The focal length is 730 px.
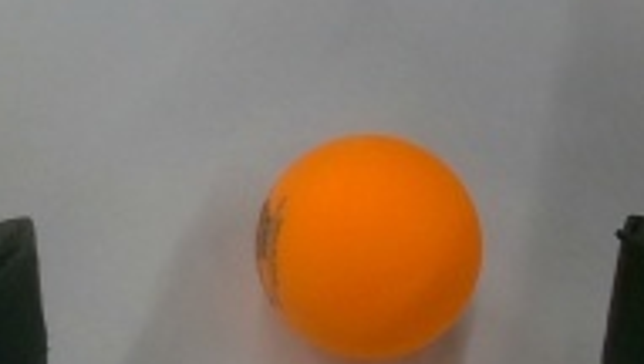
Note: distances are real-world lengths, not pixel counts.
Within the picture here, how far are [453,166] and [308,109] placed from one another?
0.038m

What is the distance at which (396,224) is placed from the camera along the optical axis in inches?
4.53

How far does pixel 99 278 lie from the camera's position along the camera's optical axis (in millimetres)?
139

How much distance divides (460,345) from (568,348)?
23 millimetres

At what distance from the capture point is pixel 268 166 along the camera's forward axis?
0.167 metres

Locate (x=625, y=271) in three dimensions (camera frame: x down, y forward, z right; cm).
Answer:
(1.1, 9.5, 3.8)

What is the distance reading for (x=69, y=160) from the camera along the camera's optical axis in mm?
156

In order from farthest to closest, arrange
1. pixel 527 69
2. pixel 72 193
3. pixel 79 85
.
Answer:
pixel 527 69 > pixel 79 85 > pixel 72 193

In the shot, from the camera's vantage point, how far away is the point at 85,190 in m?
0.152

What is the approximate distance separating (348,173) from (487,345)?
54mm

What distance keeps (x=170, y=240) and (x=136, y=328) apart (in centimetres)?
2.1

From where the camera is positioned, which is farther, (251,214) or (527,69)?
(527,69)

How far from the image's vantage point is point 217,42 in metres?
0.192

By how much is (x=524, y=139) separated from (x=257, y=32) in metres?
0.075

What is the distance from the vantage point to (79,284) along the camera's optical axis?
0.451 ft

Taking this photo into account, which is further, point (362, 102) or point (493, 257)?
point (362, 102)

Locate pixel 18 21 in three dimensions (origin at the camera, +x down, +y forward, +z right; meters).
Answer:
(-0.041, 0.182, -0.078)

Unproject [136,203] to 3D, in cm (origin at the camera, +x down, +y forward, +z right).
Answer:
(0.5, 15.3, -4.0)

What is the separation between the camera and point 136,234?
0.148 metres

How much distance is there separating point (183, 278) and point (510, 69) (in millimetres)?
115

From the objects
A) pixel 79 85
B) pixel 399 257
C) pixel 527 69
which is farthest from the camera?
pixel 527 69

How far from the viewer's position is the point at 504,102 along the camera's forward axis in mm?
200

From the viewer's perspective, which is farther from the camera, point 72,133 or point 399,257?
point 72,133
